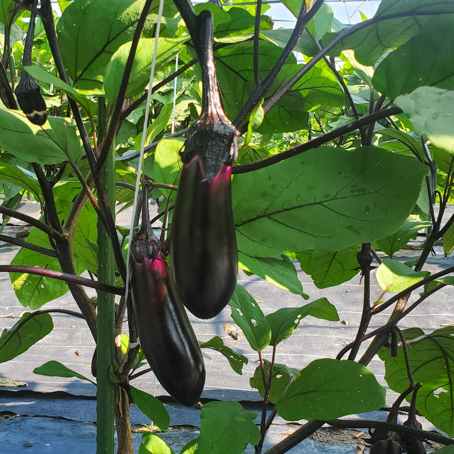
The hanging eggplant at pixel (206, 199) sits 40.6 cm from the camera.
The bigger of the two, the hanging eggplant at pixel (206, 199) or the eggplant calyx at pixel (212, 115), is the hanging eggplant.
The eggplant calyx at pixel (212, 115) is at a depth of 40.9 cm.
